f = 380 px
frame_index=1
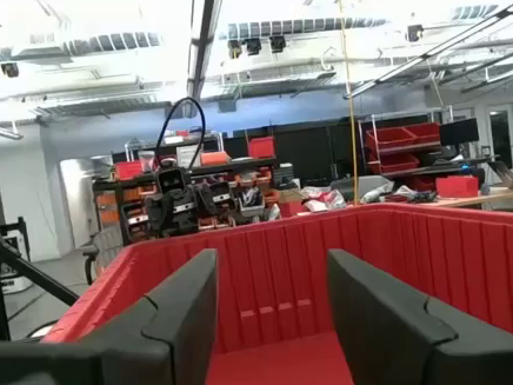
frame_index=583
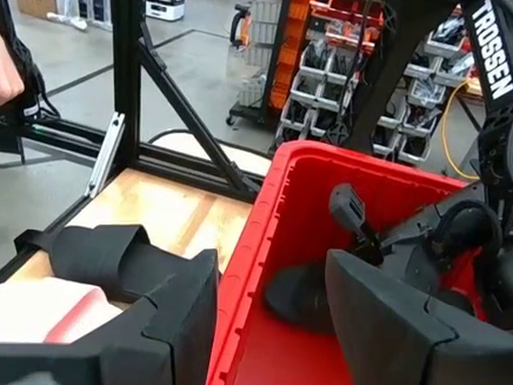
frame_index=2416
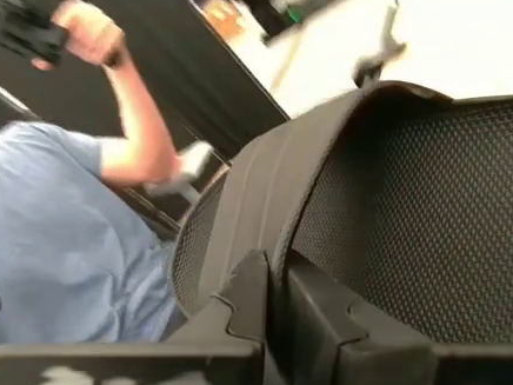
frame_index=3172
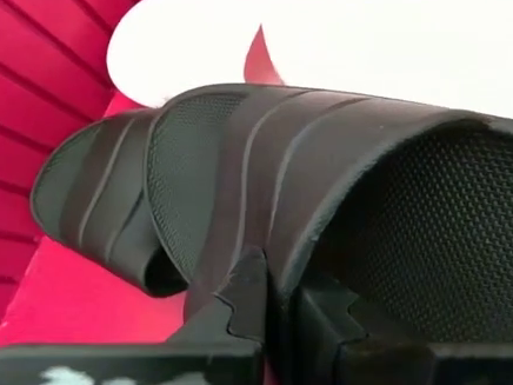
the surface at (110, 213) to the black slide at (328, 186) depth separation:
0.10 metres
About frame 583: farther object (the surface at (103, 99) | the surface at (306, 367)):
the surface at (103, 99)
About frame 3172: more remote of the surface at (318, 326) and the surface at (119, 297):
the surface at (119, 297)
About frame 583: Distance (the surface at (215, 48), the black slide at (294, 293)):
4.24 metres
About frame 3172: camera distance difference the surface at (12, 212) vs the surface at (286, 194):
0.12 metres
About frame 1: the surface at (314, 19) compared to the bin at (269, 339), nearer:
the bin at (269, 339)
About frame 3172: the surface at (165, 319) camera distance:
0.22 metres
